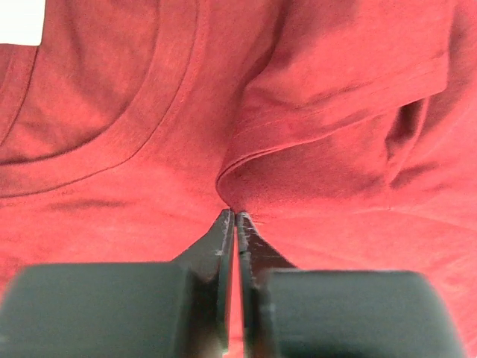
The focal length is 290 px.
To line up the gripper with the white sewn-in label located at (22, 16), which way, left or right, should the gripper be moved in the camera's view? left
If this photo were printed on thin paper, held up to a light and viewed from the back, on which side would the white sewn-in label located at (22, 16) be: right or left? right
